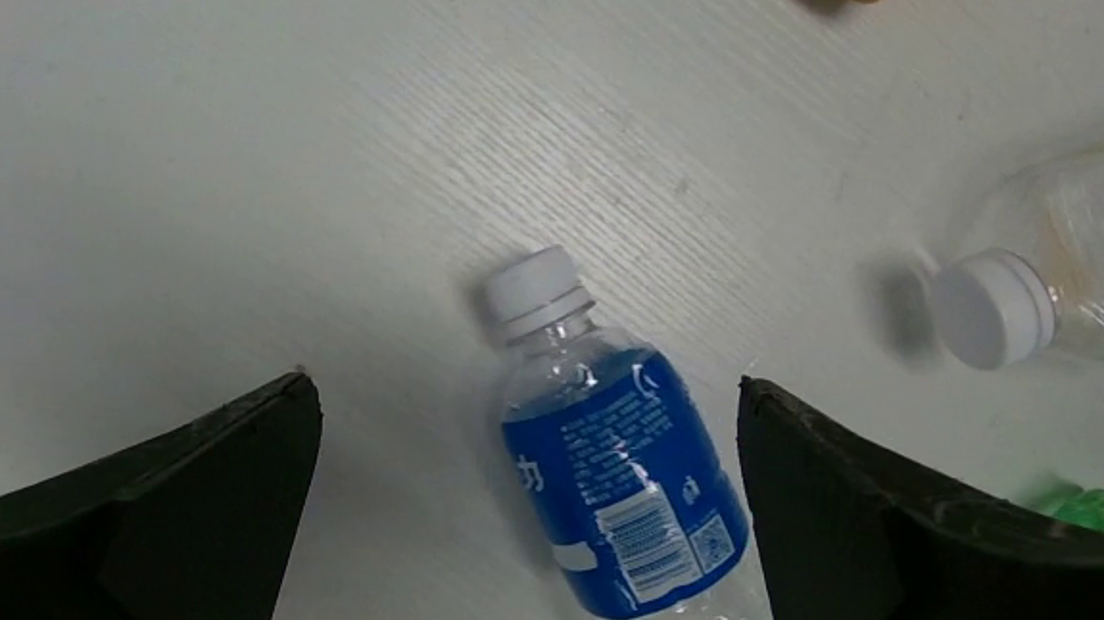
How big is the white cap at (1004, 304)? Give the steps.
Actual size ~ 4.0 cm
Edges: (935, 328), (1046, 291)
Size in pixels = sqrt((1046 - 935)**2 + (328 - 291)**2) = 117 px
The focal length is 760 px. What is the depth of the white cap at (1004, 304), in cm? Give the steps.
Depth = focal length * actual size / size in pixels = 760 * 4.0 / 117 = 26.0 cm
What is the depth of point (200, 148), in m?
0.253
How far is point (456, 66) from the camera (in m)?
0.265
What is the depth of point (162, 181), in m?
0.251
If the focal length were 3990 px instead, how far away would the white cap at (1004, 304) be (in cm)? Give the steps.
Depth = focal length * actual size / size in pixels = 3990 * 4.0 / 117 = 136.4 cm
